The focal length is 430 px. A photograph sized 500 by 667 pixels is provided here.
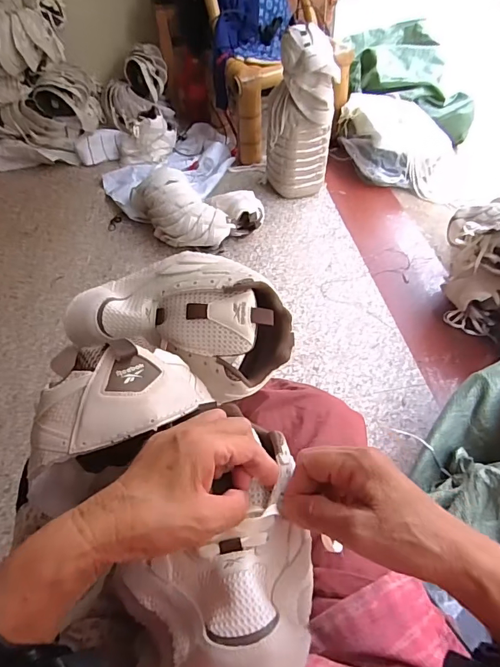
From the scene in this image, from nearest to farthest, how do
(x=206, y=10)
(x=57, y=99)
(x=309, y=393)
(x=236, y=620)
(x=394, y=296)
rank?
(x=236, y=620) → (x=309, y=393) → (x=394, y=296) → (x=206, y=10) → (x=57, y=99)

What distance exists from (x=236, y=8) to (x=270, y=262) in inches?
37.40

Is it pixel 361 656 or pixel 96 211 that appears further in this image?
pixel 96 211

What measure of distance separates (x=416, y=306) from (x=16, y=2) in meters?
1.711

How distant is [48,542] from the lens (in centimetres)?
23.1

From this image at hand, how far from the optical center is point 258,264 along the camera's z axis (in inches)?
49.84

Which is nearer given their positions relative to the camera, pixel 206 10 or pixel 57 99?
pixel 206 10

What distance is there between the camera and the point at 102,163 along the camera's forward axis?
1604mm

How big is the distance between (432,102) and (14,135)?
155.7 cm

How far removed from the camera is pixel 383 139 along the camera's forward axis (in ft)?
4.634

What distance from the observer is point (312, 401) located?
524 millimetres

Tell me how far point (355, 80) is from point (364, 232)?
2.511ft

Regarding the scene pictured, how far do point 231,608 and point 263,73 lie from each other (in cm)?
155.0

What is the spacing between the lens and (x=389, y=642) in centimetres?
35.7

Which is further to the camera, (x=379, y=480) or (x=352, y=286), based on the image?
(x=352, y=286)

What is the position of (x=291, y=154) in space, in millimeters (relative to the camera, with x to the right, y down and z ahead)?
(130, -562, 1339)

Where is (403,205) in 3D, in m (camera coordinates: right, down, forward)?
(0.522, -0.435, 1.455)

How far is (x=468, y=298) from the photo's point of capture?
1023 millimetres

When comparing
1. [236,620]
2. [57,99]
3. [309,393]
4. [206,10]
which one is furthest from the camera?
[57,99]

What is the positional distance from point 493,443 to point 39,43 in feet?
5.999

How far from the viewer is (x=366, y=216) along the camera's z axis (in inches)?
55.14

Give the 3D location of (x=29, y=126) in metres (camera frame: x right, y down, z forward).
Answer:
(-0.816, -0.764, 1.583)

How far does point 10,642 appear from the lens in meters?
0.219
